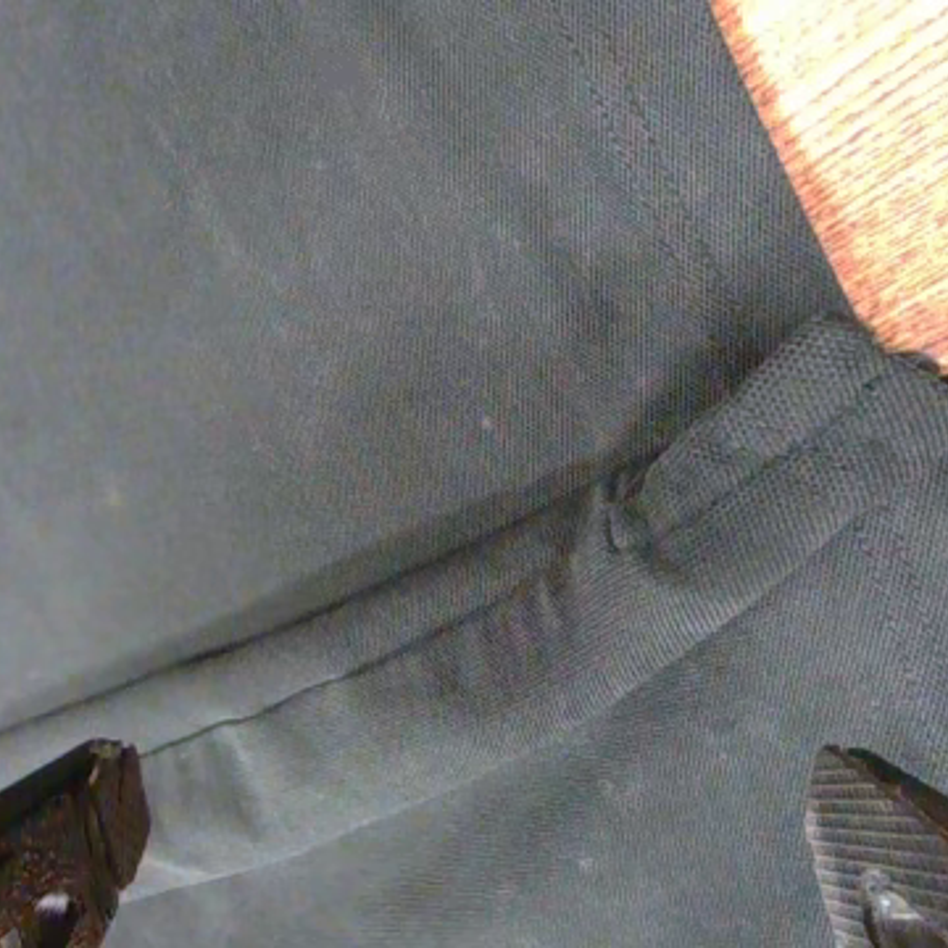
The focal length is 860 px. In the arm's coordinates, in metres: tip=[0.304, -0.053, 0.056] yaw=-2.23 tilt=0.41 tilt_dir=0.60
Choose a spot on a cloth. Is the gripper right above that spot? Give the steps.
Cloth: at (206, 317)
Going straight down, the gripper lands at: (623, 561)
Gap right in the picture: about -0.092 m
Gap up in the picture: about 0.039 m
Picture right, in the arm's axes = (cos(yaw), sin(yaw)) = (cos(-2.23), sin(-2.23)) = (-0.612, -0.790)
Picture up, in the arm's axes = (-sin(yaw), cos(yaw)) = (0.790, -0.612)
Move = gap right * picture right + gap up * picture up = -0.092 * (-0.612, -0.790) + 0.039 * (0.790, -0.612) = (0.087, 0.049) m
Target = tip + move = (0.304, -0.053) + (0.087, 0.049) = (0.391, -0.004) m
Length of the move = sqrt(0.087^2 + 0.049^2) = 0.100 m
Lined up (within 0.02 m)? 0.100 >= 0.02, so no
